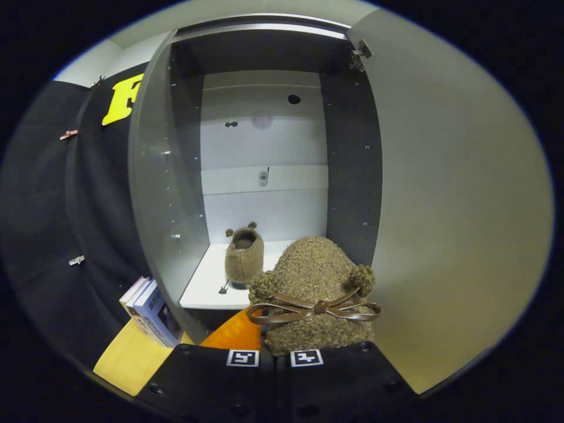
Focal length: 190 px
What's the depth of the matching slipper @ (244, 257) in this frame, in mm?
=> 296 millimetres
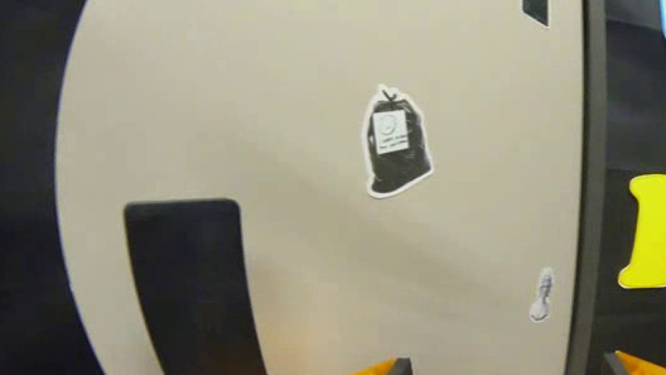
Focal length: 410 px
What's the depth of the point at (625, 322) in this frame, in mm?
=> 725 millimetres
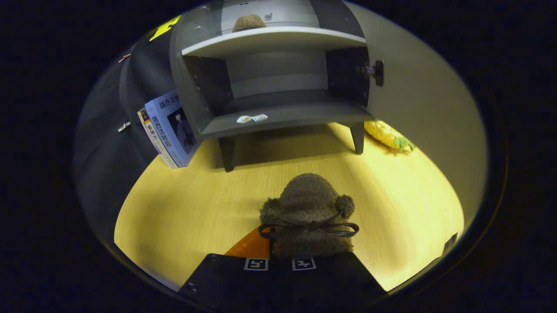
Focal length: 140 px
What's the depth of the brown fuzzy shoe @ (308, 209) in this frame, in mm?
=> 125 millimetres
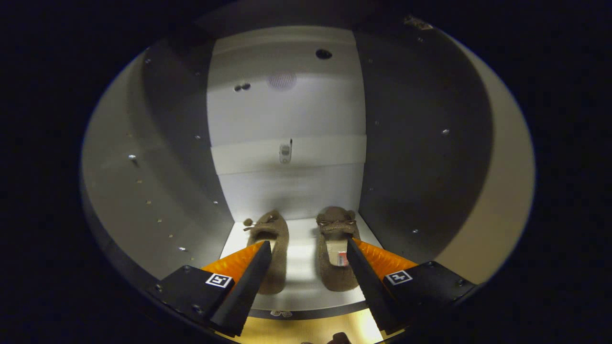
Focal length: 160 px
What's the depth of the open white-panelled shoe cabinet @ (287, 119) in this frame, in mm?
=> 291 millimetres
